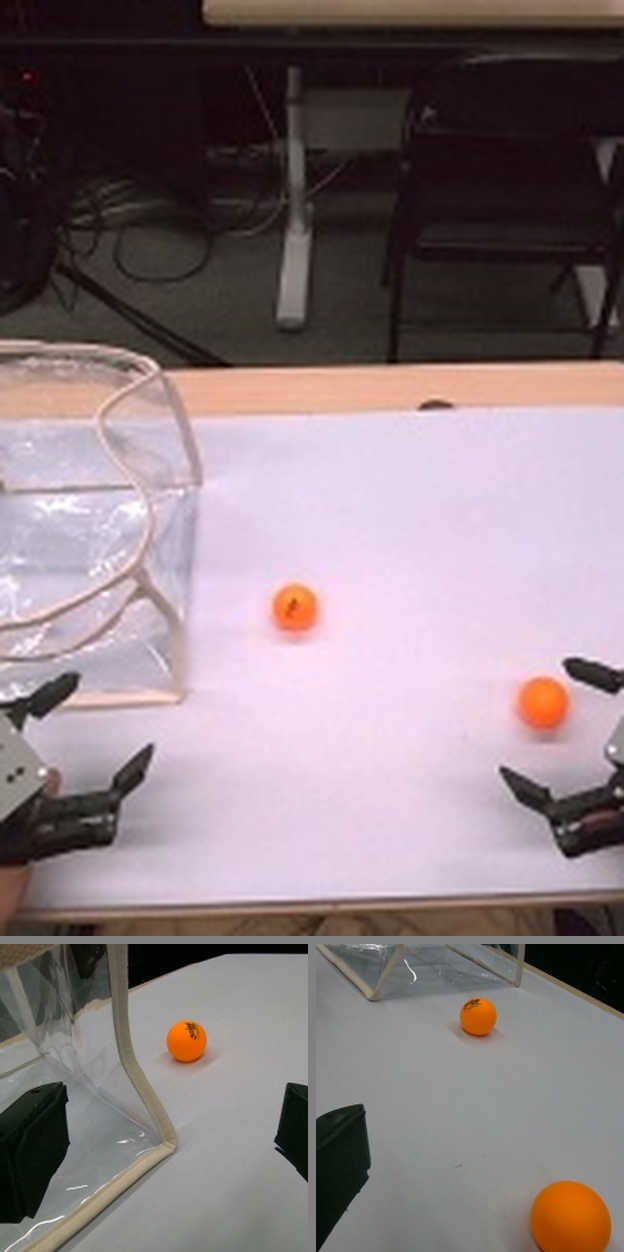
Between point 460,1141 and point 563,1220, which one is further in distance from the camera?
point 460,1141

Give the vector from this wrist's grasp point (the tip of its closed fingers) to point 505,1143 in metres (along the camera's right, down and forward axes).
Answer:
(0.013, 0.027, 0.090)

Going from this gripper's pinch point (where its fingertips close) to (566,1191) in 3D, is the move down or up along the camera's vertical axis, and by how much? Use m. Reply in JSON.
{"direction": "down", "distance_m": 0.042}

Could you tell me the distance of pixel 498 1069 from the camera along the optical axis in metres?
0.27

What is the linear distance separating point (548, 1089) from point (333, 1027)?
0.710 ft

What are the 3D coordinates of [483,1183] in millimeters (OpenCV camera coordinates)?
(9, 54, 175)

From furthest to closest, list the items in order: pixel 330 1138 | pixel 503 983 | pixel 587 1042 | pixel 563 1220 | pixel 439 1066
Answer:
pixel 503 983
pixel 587 1042
pixel 439 1066
pixel 563 1220
pixel 330 1138

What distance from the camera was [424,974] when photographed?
1.392 ft

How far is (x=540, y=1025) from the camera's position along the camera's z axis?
36.0 centimetres

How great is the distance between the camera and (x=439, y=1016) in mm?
332

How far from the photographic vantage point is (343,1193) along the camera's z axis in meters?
0.07

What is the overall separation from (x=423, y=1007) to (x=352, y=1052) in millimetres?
123

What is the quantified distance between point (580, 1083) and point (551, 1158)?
11.1 cm

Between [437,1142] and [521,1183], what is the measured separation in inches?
2.48

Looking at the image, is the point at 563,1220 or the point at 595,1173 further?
the point at 595,1173

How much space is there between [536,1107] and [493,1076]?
0.05 metres

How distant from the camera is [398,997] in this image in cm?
35.2

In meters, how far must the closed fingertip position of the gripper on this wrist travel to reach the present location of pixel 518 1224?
0.08

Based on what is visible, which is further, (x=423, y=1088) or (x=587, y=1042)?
(x=587, y=1042)

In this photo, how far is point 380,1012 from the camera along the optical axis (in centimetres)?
31.5

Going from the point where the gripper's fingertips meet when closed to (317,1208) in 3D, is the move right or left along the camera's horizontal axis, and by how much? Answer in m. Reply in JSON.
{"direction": "left", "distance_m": 0.046}

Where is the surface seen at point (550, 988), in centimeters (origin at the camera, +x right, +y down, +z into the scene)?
(14.1, -19.2, 48.2)

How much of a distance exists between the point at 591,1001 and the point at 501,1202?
0.49 m

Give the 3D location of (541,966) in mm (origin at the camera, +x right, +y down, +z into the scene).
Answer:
(392, -721, 1508)

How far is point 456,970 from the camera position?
1.522 ft

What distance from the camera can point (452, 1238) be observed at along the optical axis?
0.484 ft

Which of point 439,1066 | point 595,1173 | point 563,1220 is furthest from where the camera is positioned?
point 439,1066
